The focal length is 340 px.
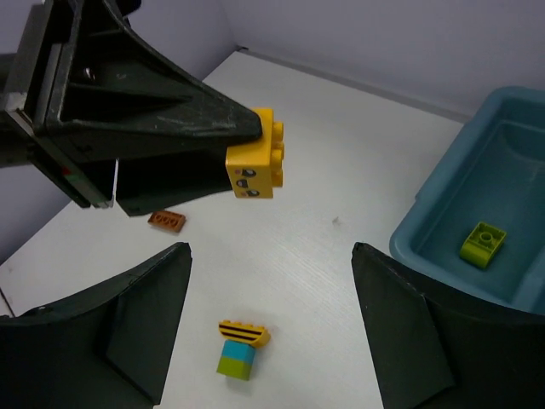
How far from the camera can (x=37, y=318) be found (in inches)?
2.63

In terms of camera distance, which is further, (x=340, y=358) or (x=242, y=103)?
(x=242, y=103)

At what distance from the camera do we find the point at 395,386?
0.317ft

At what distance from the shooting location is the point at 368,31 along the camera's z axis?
22.09 inches

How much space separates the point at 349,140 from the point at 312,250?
0.697 ft

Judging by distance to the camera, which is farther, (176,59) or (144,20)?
(176,59)

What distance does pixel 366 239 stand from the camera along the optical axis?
47.1 centimetres

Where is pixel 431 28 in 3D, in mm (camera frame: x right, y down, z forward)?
(237, -255, 485)

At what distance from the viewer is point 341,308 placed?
16.90 inches

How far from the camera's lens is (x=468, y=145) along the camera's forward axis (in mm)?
404

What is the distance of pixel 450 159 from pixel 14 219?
0.759 m

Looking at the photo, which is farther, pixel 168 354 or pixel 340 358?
pixel 340 358

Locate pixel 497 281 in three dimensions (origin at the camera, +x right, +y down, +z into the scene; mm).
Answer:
(269, 92, 391)

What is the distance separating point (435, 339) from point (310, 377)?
0.369m

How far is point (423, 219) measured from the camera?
37.2cm

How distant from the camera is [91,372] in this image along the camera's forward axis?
7.1 centimetres

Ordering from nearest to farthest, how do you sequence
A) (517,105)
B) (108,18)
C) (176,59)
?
(108,18) < (517,105) < (176,59)

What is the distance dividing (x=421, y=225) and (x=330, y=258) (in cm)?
13.9

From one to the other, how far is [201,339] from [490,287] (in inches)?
14.51

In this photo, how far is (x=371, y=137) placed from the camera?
1.858ft

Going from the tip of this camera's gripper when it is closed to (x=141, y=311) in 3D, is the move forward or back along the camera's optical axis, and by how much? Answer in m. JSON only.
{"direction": "back", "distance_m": 0.052}

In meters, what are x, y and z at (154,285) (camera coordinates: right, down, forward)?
(-0.037, 0.027, 0.107)

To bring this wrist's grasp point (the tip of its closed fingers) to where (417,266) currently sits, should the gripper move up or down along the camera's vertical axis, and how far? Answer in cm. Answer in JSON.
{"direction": "down", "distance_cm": 4.4}

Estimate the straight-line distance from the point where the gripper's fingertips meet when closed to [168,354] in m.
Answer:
0.057

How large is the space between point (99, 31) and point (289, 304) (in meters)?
0.378

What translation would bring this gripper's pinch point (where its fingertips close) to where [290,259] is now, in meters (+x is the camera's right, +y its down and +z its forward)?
(0.031, 0.060, 0.336)

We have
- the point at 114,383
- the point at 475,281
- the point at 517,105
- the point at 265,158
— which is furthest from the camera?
the point at 517,105
